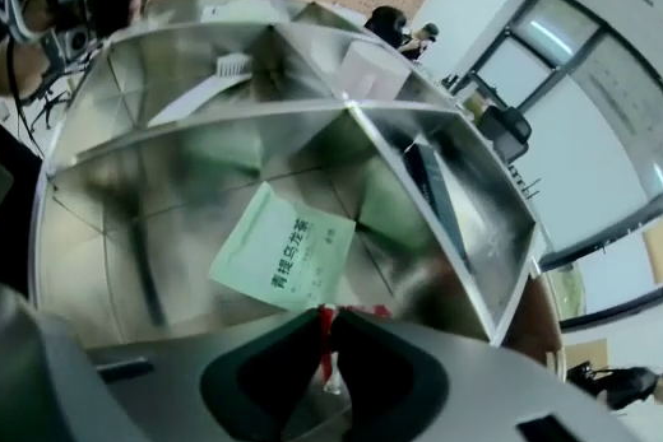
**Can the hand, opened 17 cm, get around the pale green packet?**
Yes

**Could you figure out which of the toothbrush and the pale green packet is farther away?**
toothbrush

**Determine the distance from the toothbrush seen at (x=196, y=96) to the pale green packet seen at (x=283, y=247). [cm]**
19.1

